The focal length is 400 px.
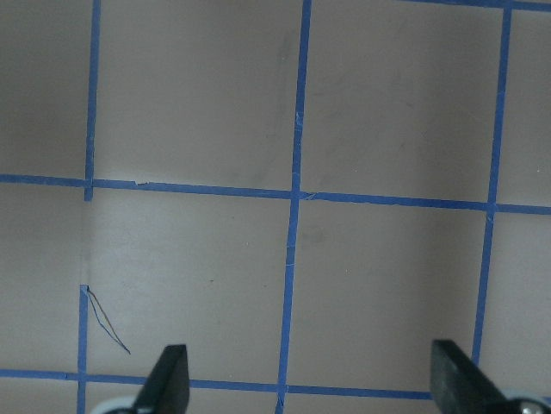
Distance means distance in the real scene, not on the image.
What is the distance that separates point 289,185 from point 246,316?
17.0 centimetres

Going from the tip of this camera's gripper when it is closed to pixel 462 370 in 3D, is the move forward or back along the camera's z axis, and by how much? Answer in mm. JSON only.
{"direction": "back", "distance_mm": 39}

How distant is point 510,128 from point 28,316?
0.627 m

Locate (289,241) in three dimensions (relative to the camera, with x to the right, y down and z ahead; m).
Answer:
(0.015, 0.041, 0.486)

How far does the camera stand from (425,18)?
470 mm

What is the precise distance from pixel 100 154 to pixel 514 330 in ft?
1.806

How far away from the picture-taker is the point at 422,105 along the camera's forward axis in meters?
0.477

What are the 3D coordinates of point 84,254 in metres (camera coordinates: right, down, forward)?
(-0.233, 0.057, 0.484)

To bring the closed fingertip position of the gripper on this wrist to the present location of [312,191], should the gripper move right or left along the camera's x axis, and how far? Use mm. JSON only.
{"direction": "right", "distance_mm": 30}

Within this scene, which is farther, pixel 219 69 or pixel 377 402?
pixel 377 402

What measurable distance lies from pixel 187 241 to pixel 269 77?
0.716 ft

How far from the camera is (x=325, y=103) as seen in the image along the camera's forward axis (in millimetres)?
475

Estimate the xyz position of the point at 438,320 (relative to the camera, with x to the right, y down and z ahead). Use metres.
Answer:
(0.199, 0.140, 0.495)

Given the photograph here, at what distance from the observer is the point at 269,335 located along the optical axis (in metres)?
0.493

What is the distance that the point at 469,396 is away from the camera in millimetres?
116

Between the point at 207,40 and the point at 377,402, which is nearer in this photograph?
the point at 207,40

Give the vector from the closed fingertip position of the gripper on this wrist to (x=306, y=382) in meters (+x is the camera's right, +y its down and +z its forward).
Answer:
(0.024, 0.160, 0.338)

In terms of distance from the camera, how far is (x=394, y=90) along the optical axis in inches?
18.70

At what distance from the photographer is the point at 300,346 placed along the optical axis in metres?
0.495

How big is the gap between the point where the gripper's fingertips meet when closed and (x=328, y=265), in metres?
0.332

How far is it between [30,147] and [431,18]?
0.498 meters

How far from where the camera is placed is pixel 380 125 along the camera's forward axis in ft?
1.567

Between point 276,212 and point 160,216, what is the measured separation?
0.140 meters

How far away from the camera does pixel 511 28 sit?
47.2 cm
